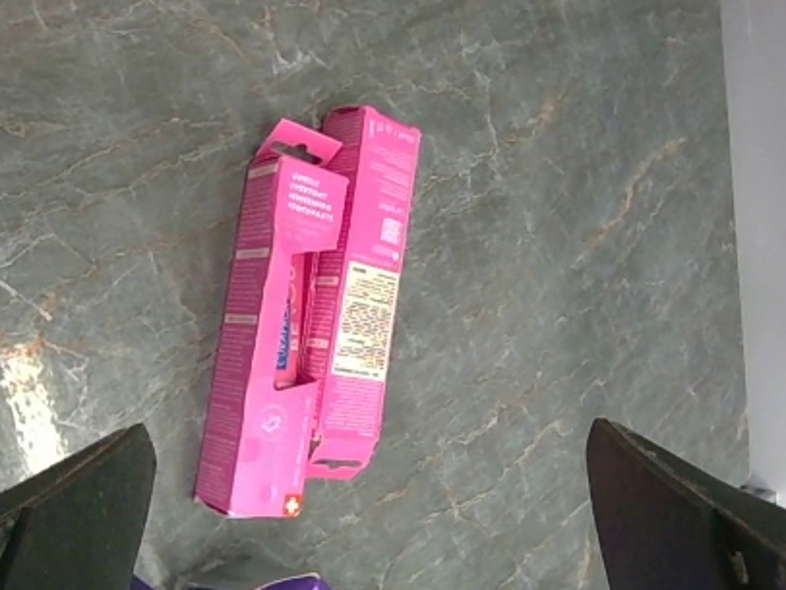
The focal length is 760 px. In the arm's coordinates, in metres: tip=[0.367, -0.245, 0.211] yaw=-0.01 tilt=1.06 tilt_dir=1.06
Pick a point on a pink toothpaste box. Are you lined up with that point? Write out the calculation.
Pink toothpaste box: pixel (351, 312)
Going straight down, the gripper lands at: (47, 394)
Error right in the image ≈ 0.129 m
Error up in the image ≈ 0.034 m
Image right, in the arm's axes = (cos(yaw), sin(yaw)) = (cos(-0.01), sin(-0.01)) = (1.000, -0.010)
Image up, in the arm's axes = (-sin(yaw), cos(yaw)) = (0.010, 1.000)
Move = error right × image right + error up × image up = 0.129 × (1.000, -0.010) + 0.034 × (0.010, 1.000) = (0.129, 0.033) m
Target = tip + move = (0.367, -0.245) + (0.129, 0.033) = (0.496, -0.212) m
Distance to move = √(0.129² + 0.033²) = 0.133 m
Lined up (within 0.02 m)? 0.133 ≥ 0.02, so no
